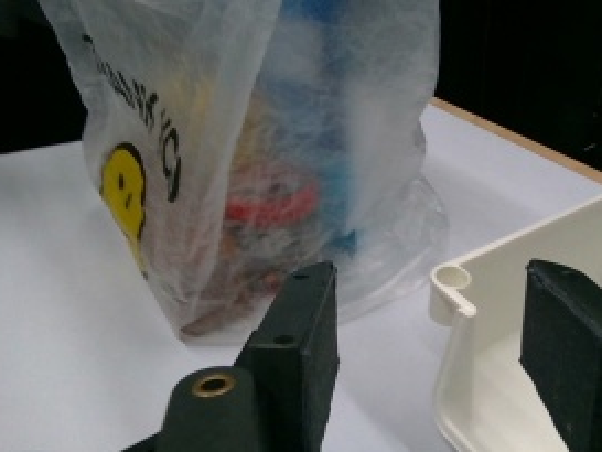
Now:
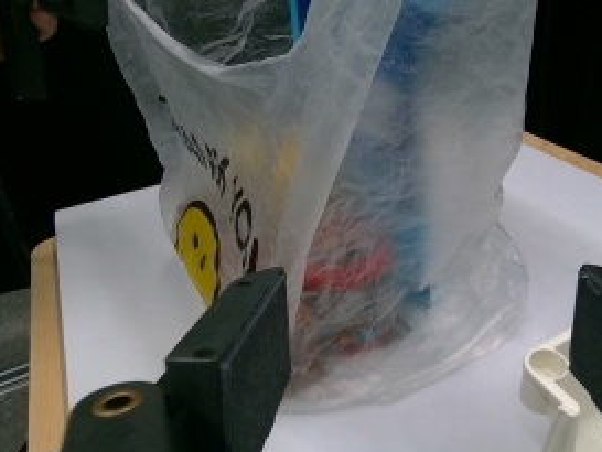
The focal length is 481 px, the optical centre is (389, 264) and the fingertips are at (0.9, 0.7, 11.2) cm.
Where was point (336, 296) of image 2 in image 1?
[261, 229]
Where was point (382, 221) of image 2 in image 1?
[305, 154]
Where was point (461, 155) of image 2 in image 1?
[379, 89]
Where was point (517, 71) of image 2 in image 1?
[426, 7]
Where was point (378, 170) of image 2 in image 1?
[297, 97]
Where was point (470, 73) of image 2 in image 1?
[384, 6]
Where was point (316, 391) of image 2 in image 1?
[243, 324]
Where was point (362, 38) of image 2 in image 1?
out of view
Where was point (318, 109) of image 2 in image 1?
[235, 21]
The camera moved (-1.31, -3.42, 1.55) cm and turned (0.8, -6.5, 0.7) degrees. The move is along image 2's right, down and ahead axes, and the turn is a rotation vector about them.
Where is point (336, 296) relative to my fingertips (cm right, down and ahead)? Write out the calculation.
Same point in image 1: (261, 229)
Lens distortion: small
With the camera's turn undone = (261, 229) rotated by (-0.8, 6.5, -0.7) degrees = (318, 238)
Disparity in y = 238 - 296 = -58 px
Pixels from centre = 238 - 264 = -26 px
Depth = (focal length * move down - pixels from centre * move ahead) / disparity = (481 * (-3.42) - (-26) * 1.55) / (-58) = (-1645.02 - (-40.3)) / (-58) = -1604.72 / (-58) = 27.7 cm
Right of the camera = (x - centre x) * depth / focal length = (336 - 389) * 27.7 / 481 = -3.1 cm
Down from the camera = (y - centre y) * depth / focal length = (296 - 264) * 27.7 / 481 = 1.8 cm
From the fingertips = (right, down, depth) - fingertips = (-3.1, 1.8, 27.7) - (0.9, 0.7, 11.2) = (-4.0, 1.1, 16.5) cm
Between the fingers? no
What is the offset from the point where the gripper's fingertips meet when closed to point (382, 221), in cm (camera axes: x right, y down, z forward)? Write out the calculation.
Same point in image 1: (305, 154)
Lens distortion: small
With the camera's turn undone = (305, 154) rotated by (-0.8, 6.5, -0.7) degrees = (359, 163)
Disparity in y = 163 - 221 = -58 px
Pixels from centre = 163 - 264 = -101 px
Depth = (focal length * move down - pixels from centre * move ahead) / disparity = (481 * (-3.42) - (-101) * 1.55) / (-58) = (-1645.02 - (-156.55)) / (-58) = -1488.47 / (-58) = 25.7 cm
Right of the camera = (x - centre x) * depth / focal length = (382 - 389) * 25.7 / 481 = -0.4 cm
Down from the camera = (y - centre y) * depth / focal length = (221 - 264) * 25.7 / 481 = -2.3 cm
From the fingertips = (right, down, depth) - fingertips = (-0.4, -2.3, 25.7) - (0.9, 0.7, 11.2) = (-1.3, -3.0, 14.5) cm
Between the fingers? no
